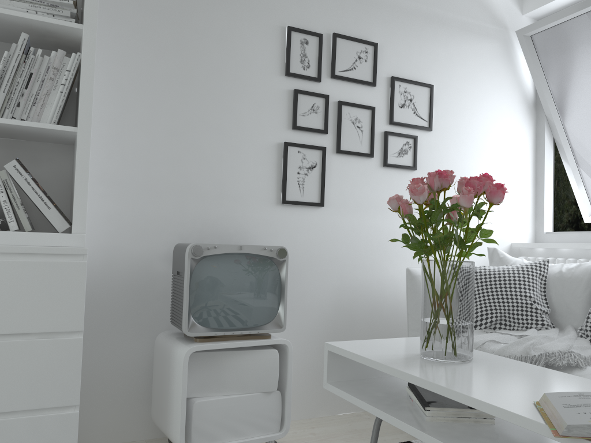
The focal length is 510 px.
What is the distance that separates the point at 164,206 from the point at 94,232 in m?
0.31

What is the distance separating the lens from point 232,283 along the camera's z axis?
6.52ft

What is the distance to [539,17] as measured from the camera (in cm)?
331

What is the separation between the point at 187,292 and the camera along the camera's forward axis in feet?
6.24

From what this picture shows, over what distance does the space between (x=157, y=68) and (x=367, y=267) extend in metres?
1.43

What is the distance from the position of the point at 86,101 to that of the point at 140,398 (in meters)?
1.24

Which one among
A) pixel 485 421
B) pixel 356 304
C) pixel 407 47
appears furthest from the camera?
pixel 407 47

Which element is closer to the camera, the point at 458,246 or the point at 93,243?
the point at 458,246

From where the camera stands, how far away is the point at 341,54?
8.78 feet

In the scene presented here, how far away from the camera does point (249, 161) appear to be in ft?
8.01

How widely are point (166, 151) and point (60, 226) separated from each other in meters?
0.62

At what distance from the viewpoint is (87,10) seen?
1859mm

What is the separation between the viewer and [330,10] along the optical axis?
267 centimetres

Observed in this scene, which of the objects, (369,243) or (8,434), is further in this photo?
(369,243)

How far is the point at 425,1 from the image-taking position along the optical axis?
2.95 m

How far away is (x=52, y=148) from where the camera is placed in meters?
2.07

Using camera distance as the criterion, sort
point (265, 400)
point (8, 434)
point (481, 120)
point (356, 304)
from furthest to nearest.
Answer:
point (481, 120)
point (356, 304)
point (265, 400)
point (8, 434)

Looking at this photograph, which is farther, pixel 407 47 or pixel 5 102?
pixel 407 47

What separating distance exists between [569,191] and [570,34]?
546 centimetres

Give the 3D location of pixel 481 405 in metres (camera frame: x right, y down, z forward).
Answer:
(0.42, 0.42, 1.16)

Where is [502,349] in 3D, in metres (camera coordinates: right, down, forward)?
(0.82, 0.51, 2.02)

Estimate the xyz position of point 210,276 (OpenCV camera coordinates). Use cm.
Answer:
(-32, 21, 196)

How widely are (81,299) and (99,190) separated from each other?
1.99 ft
